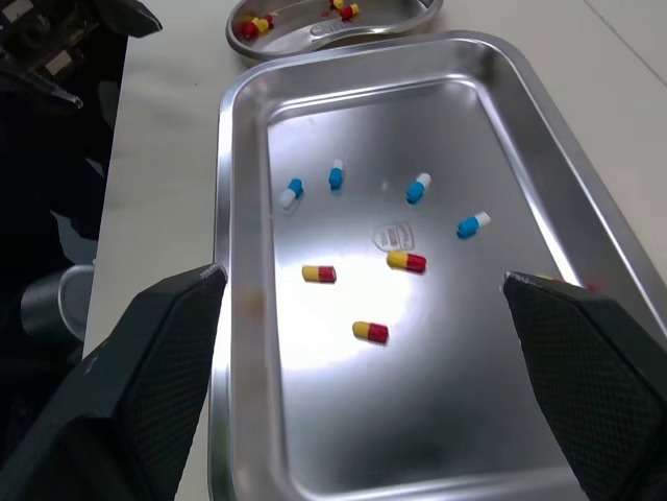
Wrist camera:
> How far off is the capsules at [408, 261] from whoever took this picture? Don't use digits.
twenty-three centimetres
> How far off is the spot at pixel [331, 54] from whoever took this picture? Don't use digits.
twenty-nine centimetres
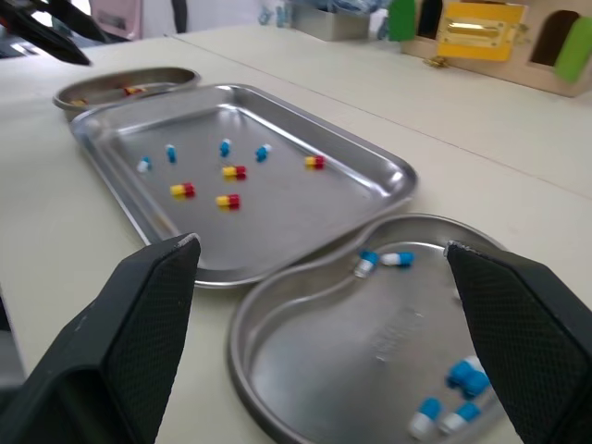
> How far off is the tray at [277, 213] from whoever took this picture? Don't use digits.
twenty-nine centimetres
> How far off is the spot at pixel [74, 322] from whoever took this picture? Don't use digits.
six centimetres
